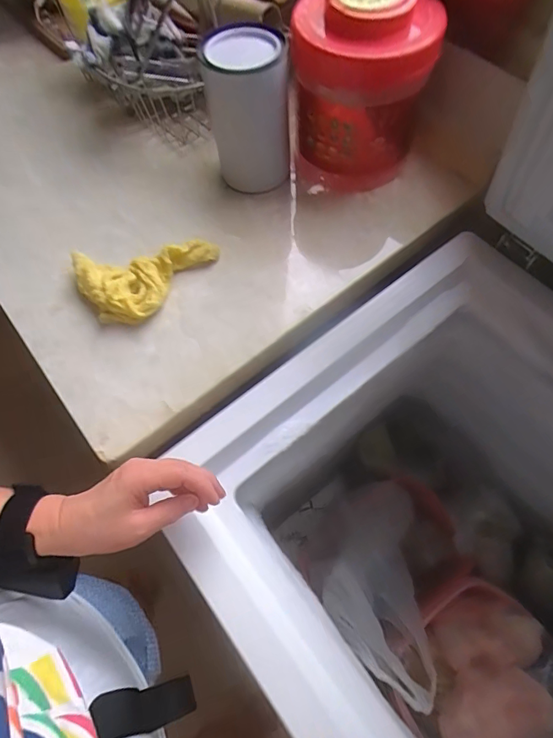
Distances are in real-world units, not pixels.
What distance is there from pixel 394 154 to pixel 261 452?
1.369 ft

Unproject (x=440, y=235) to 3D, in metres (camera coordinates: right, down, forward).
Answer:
(0.213, -0.173, 0.543)

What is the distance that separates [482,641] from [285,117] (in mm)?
853

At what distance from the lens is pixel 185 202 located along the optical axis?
0.58 meters

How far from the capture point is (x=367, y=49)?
459mm

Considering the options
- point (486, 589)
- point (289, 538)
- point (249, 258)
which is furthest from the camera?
point (289, 538)

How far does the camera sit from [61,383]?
0.45 meters

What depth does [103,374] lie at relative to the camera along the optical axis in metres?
0.46

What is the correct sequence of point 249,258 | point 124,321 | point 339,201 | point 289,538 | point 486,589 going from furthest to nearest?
point 289,538
point 486,589
point 339,201
point 249,258
point 124,321

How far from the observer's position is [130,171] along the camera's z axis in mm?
639

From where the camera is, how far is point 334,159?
52.4cm

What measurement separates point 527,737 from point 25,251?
94.4 centimetres

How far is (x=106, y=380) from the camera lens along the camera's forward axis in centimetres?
45.6

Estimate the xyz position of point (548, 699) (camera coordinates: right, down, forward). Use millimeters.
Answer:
(406, 492, 624)

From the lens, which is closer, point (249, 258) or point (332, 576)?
point (249, 258)

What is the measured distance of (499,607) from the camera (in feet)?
2.32

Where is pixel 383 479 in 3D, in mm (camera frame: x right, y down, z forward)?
(227, 234, 886)

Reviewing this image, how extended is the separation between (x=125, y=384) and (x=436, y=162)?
1.815 feet

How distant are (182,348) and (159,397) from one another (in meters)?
0.06

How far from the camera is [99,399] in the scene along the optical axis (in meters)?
0.45

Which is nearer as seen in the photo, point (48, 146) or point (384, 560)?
point (48, 146)

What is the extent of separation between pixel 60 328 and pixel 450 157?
23.69 inches

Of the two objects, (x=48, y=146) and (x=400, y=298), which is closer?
(x=400, y=298)
